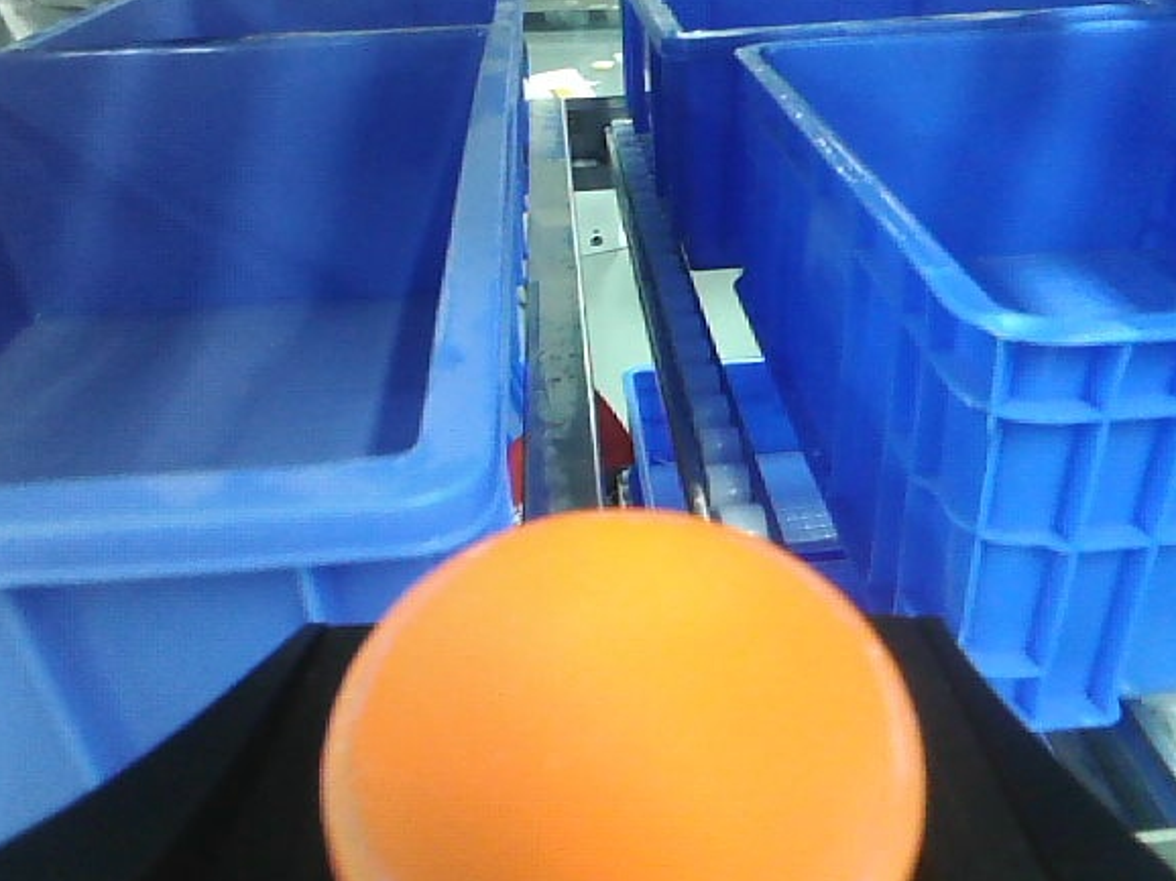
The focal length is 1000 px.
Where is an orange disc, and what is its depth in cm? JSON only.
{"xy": [621, 723], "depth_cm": 7.7}
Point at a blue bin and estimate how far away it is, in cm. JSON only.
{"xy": [1002, 383], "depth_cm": 28.5}
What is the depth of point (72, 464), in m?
0.524
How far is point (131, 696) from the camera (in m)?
0.238
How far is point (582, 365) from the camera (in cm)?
56.9
